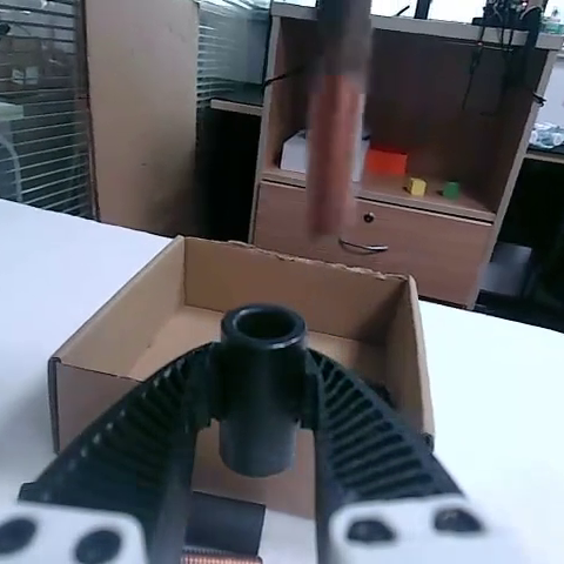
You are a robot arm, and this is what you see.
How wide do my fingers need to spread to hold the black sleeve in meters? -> From the image, the width of the black sleeve is estimated at 0.019 metres.
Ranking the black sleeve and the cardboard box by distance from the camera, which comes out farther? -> Between the black sleeve and the cardboard box, the one lying at greater depth is the cardboard box.
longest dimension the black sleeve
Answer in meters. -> At full length, the black sleeve measures close to 0.043 metres.
